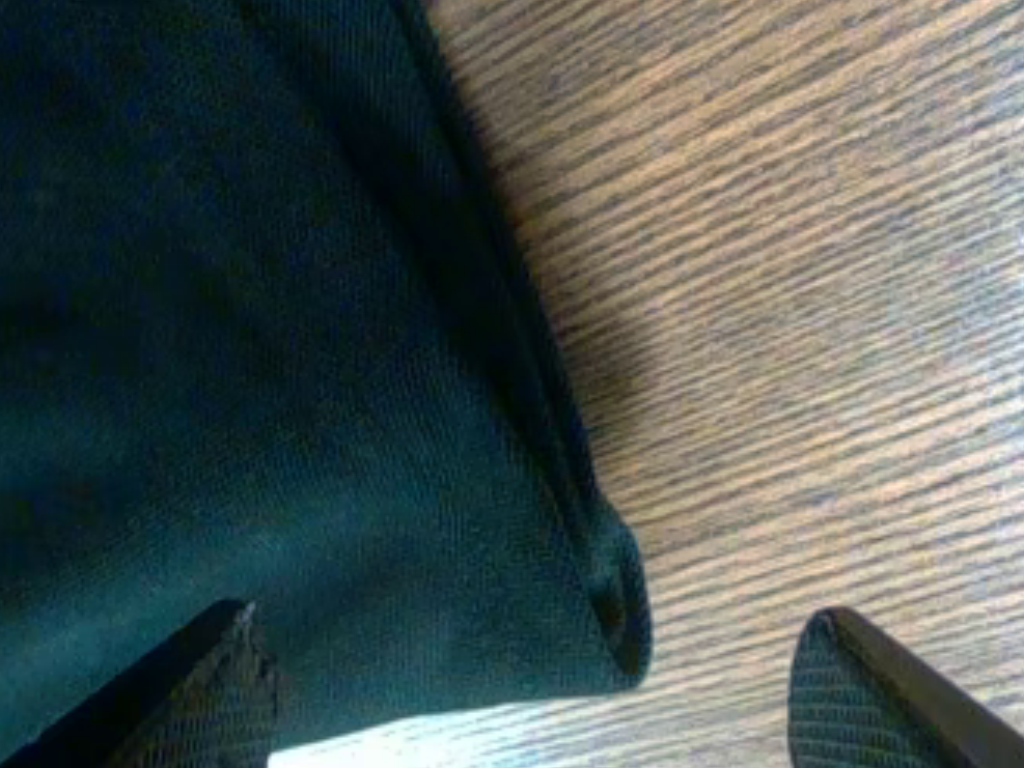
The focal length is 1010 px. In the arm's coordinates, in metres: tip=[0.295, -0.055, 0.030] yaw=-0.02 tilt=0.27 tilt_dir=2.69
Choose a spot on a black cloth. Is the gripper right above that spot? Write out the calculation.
Black cloth: at (51, 352)
Going straight down, the gripper lands at: (605, 463)
Offset right in the image ≈ -0.083 m
Offset up in the image ≈ 0.006 m
Image right, in the arm's axes = (cos(yaw), sin(yaw)) = (cos(-0.02), sin(-0.02)) = (1.000, -0.020)
Image up, in the arm's axes = (-sin(yaw), cos(yaw)) = (0.020, 1.000)
Move = offset right × image right + offset up × image up = -0.083 × (1.000, -0.020) + 0.006 × (0.020, 1.000) = (-0.083, 0.008) m
New position = tip + move = (0.295, -0.055) + (-0.083, 0.008) = (0.212, -0.047) m
Length of the move = √((-0.083)² + 0.008²) = 0.083 m
Lined up (within 0.02 m)? 0.083 ≥ 0.02, so no
